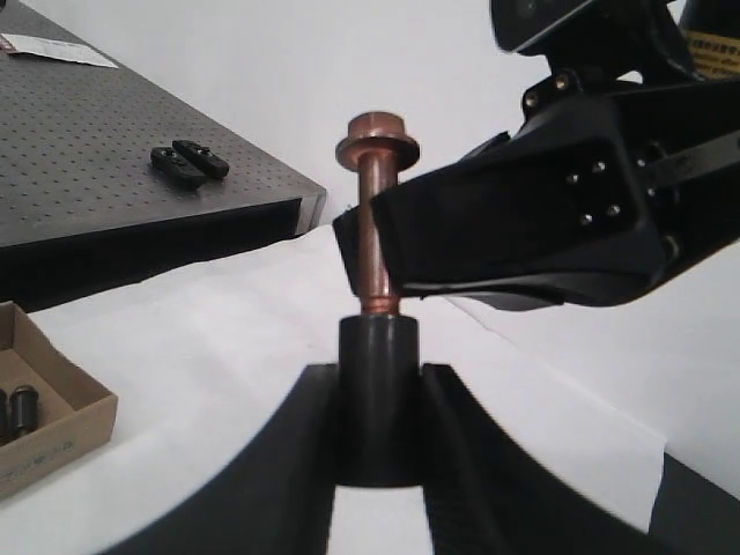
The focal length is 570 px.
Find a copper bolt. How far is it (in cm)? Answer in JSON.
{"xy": [376, 149], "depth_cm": 13.2}
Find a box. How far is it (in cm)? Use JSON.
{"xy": [88, 430], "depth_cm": 42.7}
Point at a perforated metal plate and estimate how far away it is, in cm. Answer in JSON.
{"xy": [81, 126], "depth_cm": 83.0}
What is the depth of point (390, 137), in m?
0.128
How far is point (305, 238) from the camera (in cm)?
87.8
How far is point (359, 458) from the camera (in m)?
0.105
